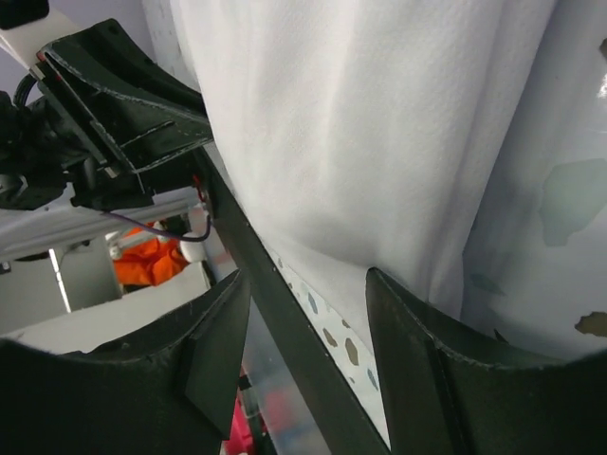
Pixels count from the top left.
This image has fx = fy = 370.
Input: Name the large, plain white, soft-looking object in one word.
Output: Cloth
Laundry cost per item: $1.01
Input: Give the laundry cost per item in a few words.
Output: $1.01 per item
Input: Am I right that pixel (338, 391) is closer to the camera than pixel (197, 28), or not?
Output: No
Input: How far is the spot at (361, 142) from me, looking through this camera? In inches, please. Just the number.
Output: 4.5
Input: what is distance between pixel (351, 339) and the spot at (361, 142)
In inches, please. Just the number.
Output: 5.2
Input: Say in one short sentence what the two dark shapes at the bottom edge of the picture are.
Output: They are the fingers of the gripper.
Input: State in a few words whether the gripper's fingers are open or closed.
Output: Open, with a gap between
